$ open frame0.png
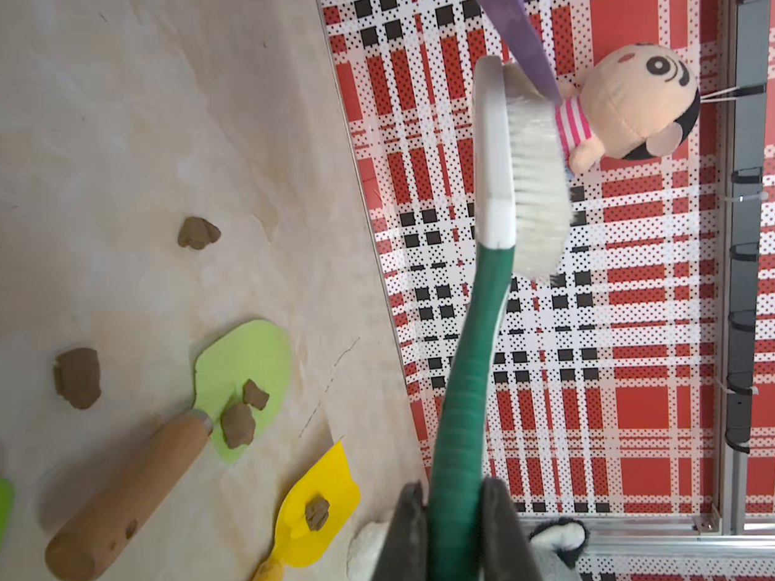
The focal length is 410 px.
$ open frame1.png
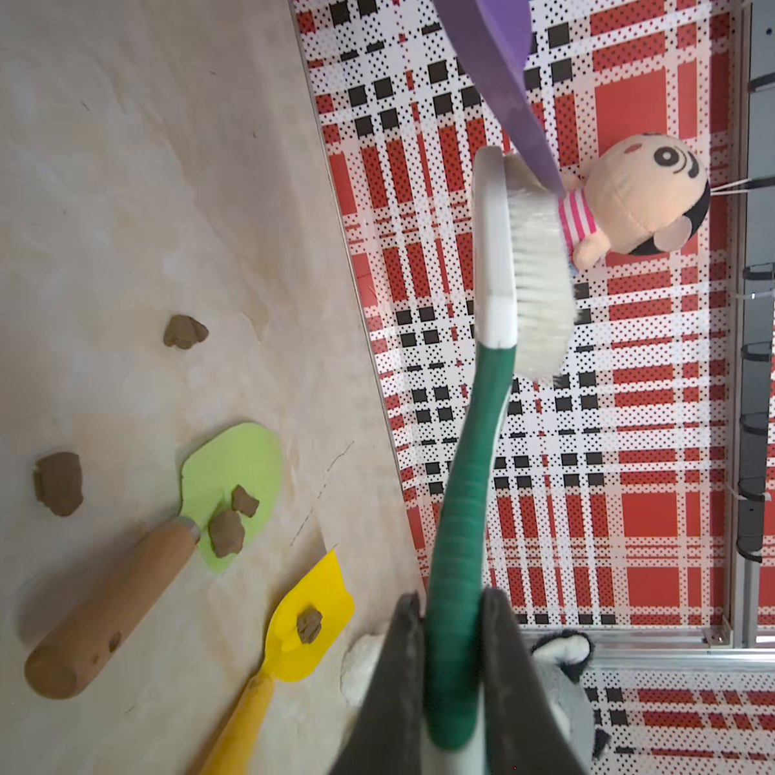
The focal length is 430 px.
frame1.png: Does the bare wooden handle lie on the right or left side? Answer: left
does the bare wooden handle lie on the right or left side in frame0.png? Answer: left
